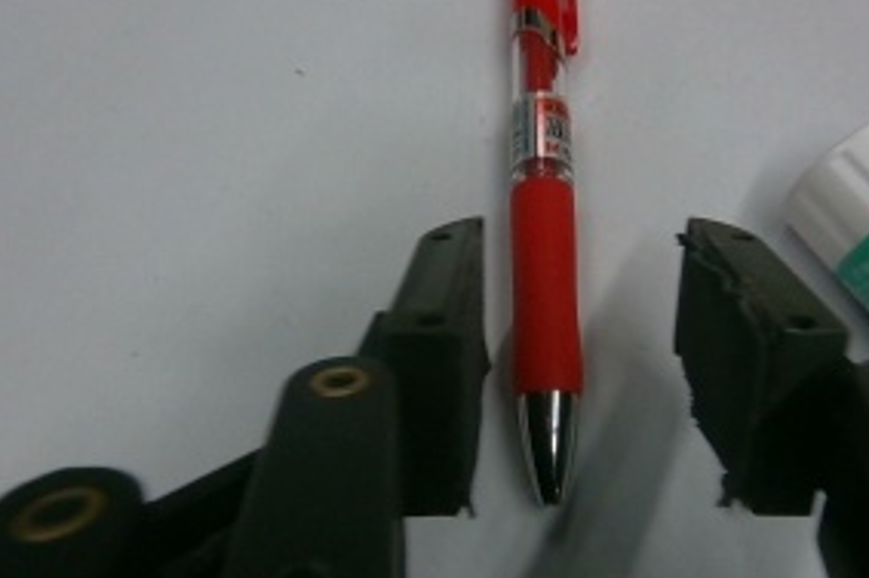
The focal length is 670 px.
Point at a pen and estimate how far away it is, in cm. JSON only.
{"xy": [548, 376], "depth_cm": 10.6}
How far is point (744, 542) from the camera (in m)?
0.102
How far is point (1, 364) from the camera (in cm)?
11.8
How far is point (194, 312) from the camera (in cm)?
12.1
